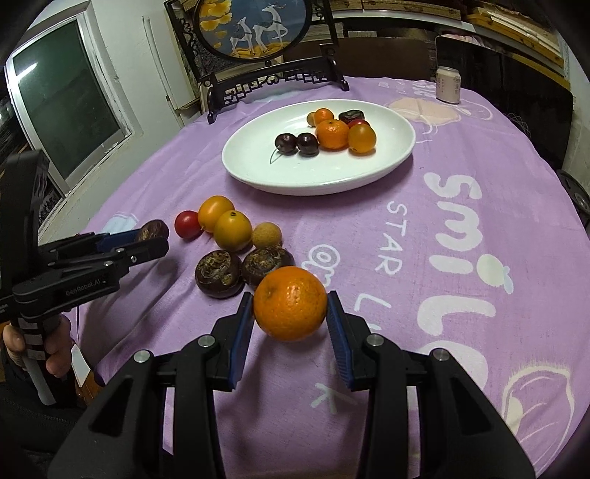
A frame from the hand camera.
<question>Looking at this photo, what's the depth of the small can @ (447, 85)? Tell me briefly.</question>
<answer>Looks like 13.2 in.</answer>
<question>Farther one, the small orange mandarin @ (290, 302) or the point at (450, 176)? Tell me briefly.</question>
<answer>The point at (450, 176) sits farther back.</answer>
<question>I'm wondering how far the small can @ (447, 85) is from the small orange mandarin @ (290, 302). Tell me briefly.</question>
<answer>22.8 in or so.</answer>
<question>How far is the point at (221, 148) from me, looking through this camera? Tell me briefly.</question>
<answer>Around 14.8 in.</answer>
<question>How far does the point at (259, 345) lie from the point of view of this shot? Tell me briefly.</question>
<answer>About 5.8 in.</answer>
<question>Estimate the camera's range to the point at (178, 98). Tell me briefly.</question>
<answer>The camera is 46.9 in from the point at (178, 98).</answer>
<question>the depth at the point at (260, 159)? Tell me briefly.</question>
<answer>Roughly 11.7 in.</answer>
